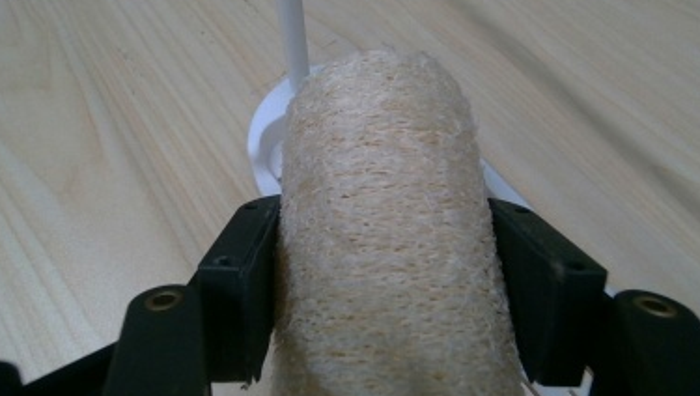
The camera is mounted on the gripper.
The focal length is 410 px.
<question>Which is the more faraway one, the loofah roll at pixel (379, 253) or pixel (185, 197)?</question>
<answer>When the loofah roll at pixel (379, 253) and pixel (185, 197) are compared by camera distance, the farther is pixel (185, 197).</answer>
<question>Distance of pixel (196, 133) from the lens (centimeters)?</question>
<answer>Relative to the camera, pixel (196, 133) sits at a depth of 15.7 cm.</answer>
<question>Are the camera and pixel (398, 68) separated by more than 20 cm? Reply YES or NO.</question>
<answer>NO</answer>
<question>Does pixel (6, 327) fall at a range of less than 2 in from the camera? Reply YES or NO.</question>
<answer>NO</answer>
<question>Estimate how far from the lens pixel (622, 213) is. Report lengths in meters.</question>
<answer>Measured from the camera, pixel (622, 213) is 0.148 m away.</answer>
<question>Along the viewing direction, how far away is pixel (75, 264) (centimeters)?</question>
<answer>The camera sees pixel (75, 264) at a depth of 13.6 cm.</answer>
